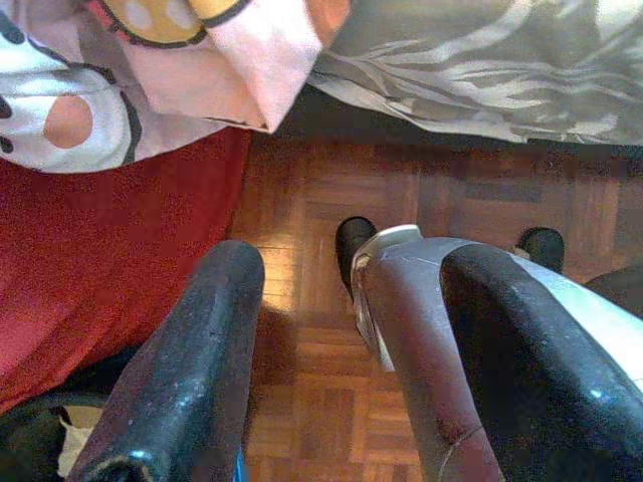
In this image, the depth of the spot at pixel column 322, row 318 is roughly 26.0 inches.
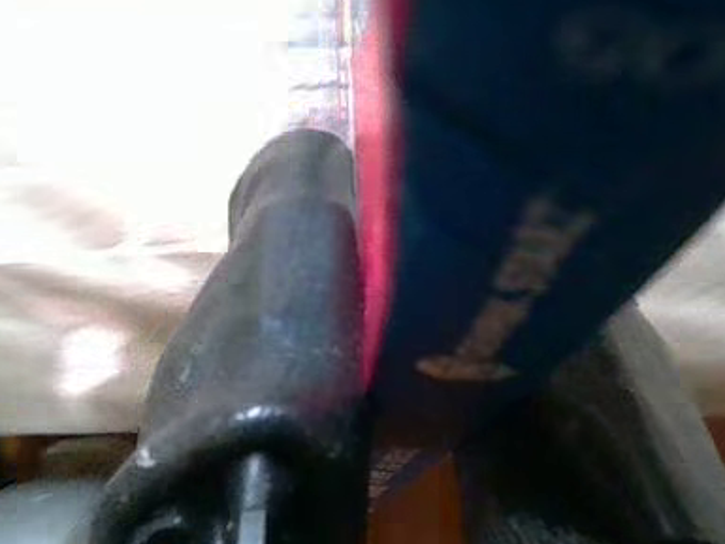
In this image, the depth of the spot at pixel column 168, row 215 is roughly 9.7 inches.
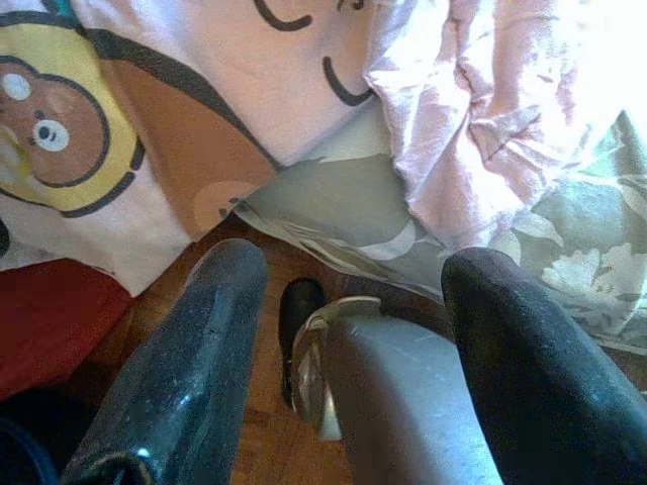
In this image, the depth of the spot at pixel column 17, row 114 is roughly 6.9 inches.
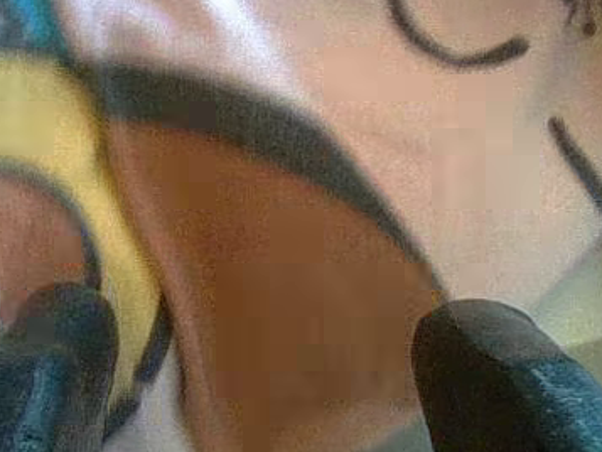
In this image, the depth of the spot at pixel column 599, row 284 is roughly 5.6 inches.
